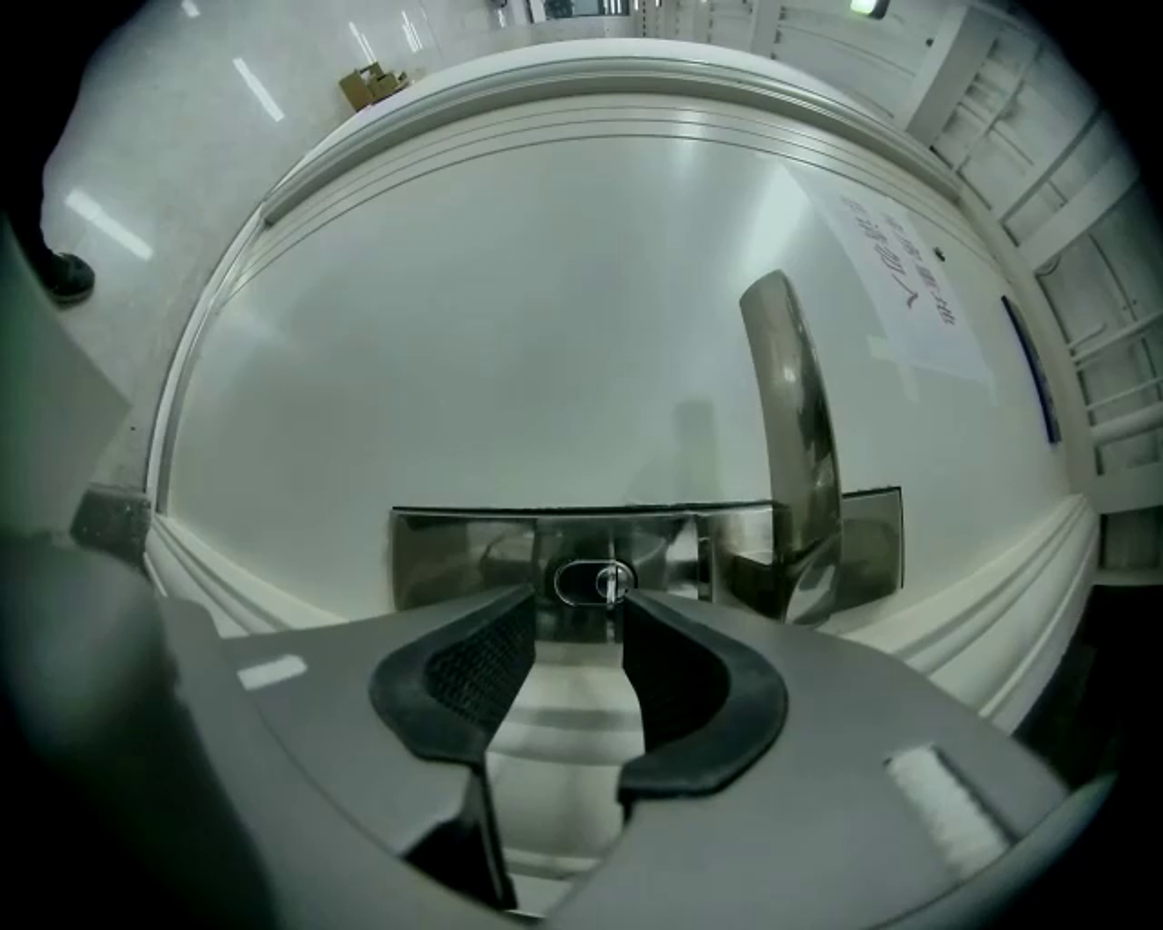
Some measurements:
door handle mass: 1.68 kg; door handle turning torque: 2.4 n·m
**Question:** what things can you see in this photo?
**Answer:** door, metal handle, lock plate, paper sign, cardboard box, shoe, gripper jaws

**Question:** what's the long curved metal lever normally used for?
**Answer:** it's normally pushed down or turned to unlatch and open a door.

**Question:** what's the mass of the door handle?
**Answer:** the door handle's mass is 1.68 kg.

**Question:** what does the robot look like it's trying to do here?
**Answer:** work the door's lock or open it

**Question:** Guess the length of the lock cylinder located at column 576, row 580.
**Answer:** roughly 40 mm

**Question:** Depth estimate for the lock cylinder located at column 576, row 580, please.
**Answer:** roughly 128 mm

